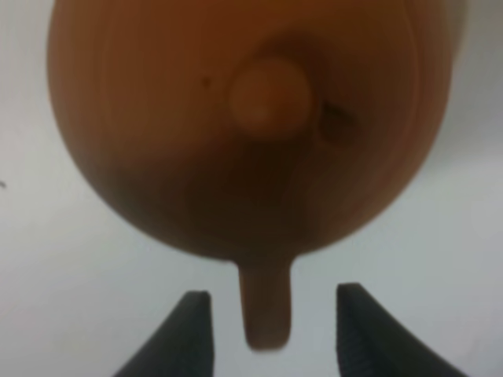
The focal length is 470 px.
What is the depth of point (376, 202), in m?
0.16
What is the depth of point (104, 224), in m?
0.16
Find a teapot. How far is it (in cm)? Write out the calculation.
Location: (251, 117)
Endpoints: (84, 174), (414, 174)
Span in pixels = 414 - 84 = 330 px
True span: about 10.7 cm
Depth = focal length * true span / span in pixels = 470 * 10.7 / 330 = 15.2 cm
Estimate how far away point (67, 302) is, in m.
0.17
